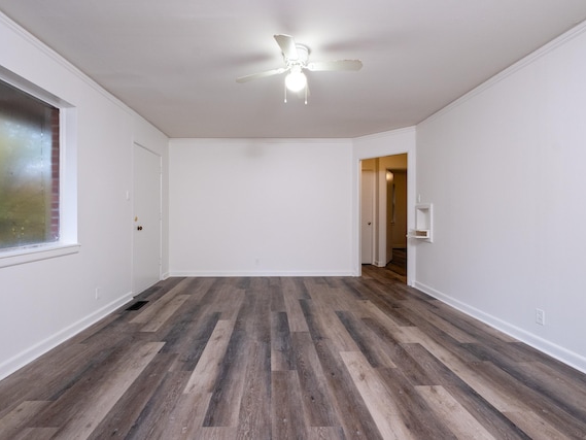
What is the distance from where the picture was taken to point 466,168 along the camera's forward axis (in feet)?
10.9

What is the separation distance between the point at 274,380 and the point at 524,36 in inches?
125

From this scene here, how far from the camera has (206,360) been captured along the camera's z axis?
6.93ft

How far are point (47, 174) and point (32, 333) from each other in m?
1.36

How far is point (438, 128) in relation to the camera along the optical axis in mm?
3829

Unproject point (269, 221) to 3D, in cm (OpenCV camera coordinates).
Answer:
(-44, 2, 504)

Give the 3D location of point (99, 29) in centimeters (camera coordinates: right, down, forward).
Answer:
(-146, -143, 201)

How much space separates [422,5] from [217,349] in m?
2.92

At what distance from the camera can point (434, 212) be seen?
3.95 m

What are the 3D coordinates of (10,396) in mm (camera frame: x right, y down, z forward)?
(-1750, 1092, 1627)

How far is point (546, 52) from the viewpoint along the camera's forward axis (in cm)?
238

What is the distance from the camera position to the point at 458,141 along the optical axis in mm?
3452

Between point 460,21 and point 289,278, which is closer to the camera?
point 460,21

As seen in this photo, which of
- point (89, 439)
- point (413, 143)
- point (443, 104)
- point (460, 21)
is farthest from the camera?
point (413, 143)

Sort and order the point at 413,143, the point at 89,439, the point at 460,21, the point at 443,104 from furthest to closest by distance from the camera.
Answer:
the point at 413,143 > the point at 443,104 > the point at 460,21 > the point at 89,439

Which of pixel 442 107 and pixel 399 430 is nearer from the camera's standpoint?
pixel 399 430

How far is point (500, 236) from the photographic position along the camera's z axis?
2862 millimetres

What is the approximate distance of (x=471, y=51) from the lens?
2.41m

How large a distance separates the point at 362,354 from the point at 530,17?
108 inches

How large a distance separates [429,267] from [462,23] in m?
3.00

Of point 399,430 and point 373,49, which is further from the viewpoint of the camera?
point 373,49

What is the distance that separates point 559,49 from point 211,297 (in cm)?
425

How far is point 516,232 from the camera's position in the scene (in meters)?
2.68
